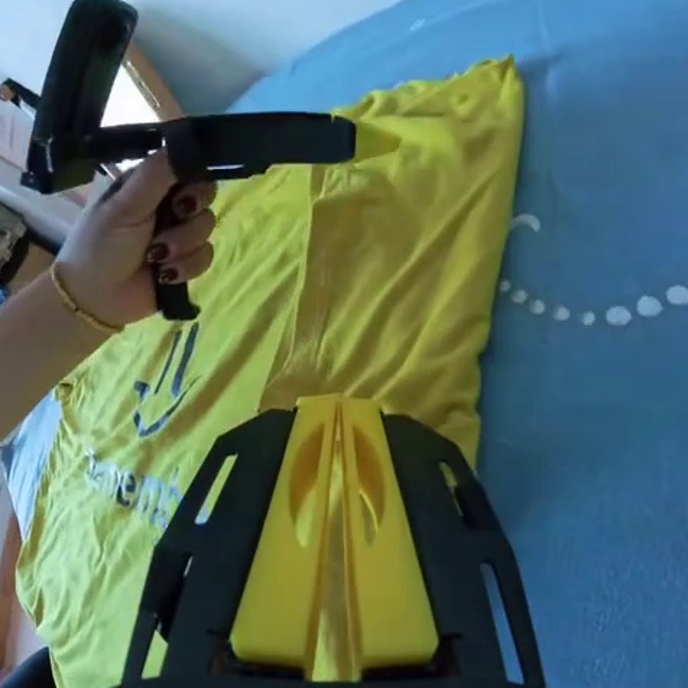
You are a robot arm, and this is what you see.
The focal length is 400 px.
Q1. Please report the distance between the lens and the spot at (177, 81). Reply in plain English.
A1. The range from the camera to the spot at (177, 81) is 0.867 meters.

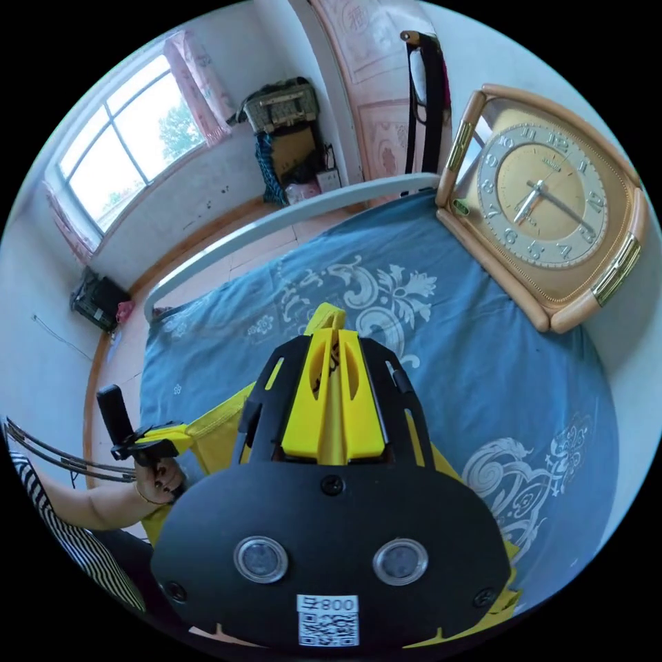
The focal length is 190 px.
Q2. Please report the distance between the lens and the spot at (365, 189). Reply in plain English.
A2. The range from the camera to the spot at (365, 189) is 0.373 meters.

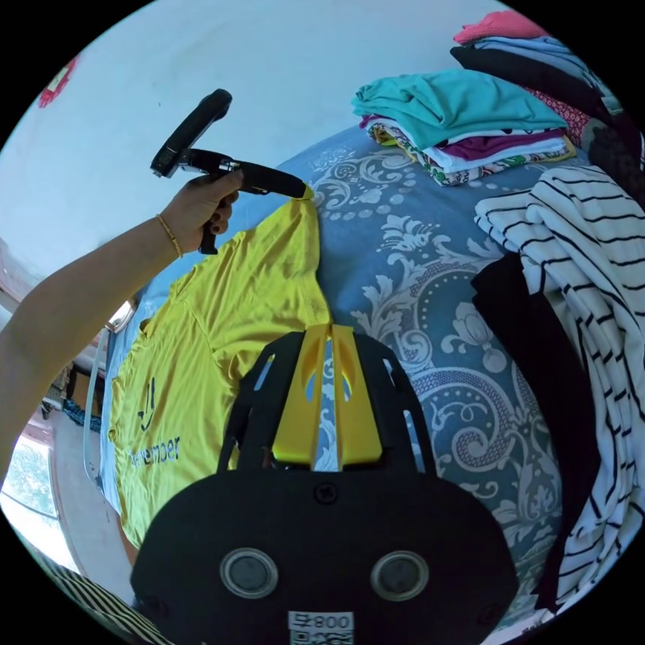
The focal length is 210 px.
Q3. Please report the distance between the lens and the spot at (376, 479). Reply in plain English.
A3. The range from the camera to the spot at (376, 479) is 0.045 meters.

